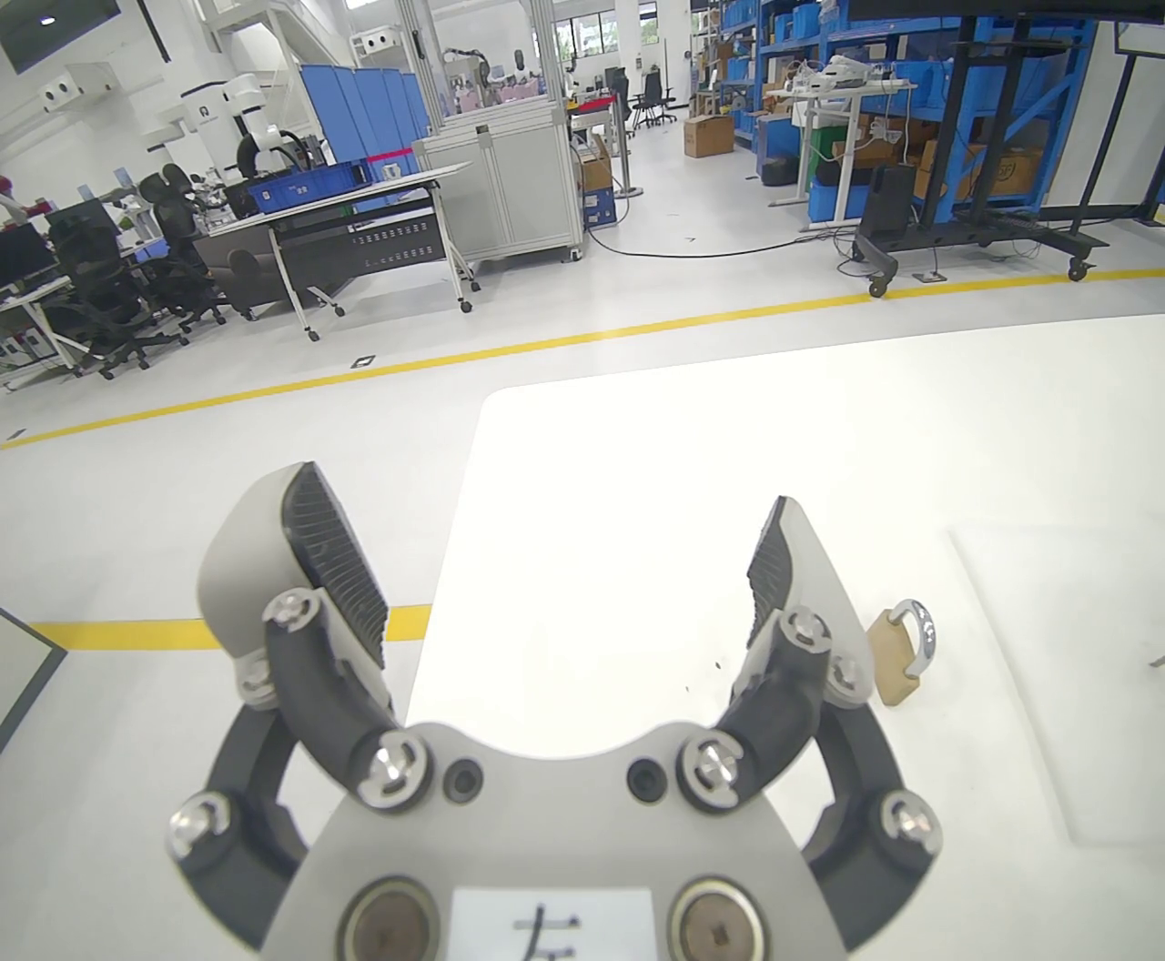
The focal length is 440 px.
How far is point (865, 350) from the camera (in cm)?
47.6
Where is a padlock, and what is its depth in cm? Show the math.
Pixel: (899, 665)
Edges: (896, 606), (911, 692)
Span in pixels = sqrt((911 - 896)^2 + (692 - 606)^2) = 87 px
True span ≈ 4.7 cm
Distance = focal length * true span / span in pixels = 440 * 4.7 / 87 = 23.8 cm
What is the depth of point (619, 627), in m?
0.305
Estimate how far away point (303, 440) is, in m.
1.949
